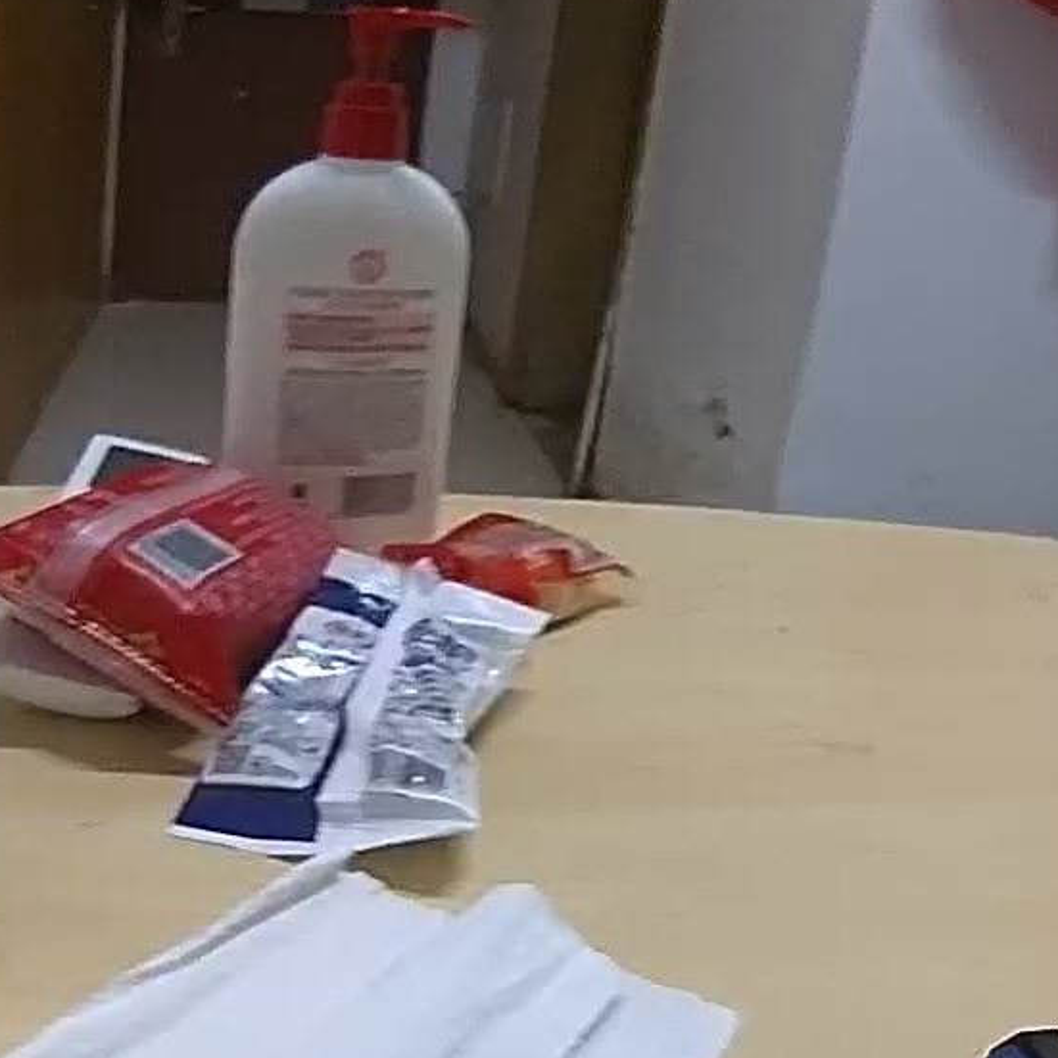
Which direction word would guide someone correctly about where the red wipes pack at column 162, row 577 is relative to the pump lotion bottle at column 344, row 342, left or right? Left
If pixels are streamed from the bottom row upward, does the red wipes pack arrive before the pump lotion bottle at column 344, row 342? Yes
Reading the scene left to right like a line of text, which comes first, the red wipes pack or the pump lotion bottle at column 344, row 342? The red wipes pack
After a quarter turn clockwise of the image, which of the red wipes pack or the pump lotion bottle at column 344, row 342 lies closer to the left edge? The red wipes pack
